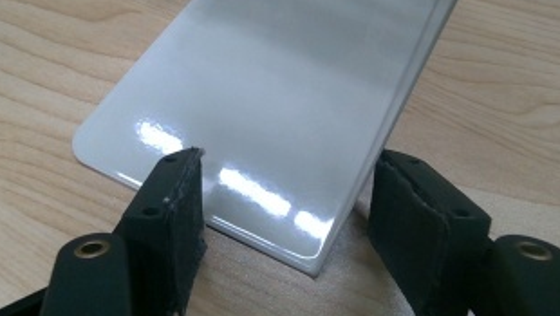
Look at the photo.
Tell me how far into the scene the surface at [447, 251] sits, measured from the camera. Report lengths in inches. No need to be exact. Looking through the camera, the surface at [447, 251] is about 3 inches away.
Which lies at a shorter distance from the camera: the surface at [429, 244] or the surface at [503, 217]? In the depth comparison of the surface at [429, 244] and the surface at [503, 217], the closer one is the surface at [429, 244].
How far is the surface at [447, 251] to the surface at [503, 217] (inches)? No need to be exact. The Euclidean distance from the surface at [447, 251] to the surface at [503, 217] measures 2 inches.
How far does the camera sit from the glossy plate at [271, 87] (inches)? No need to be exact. The range from the camera to the glossy plate at [271, 87] is 5 inches.
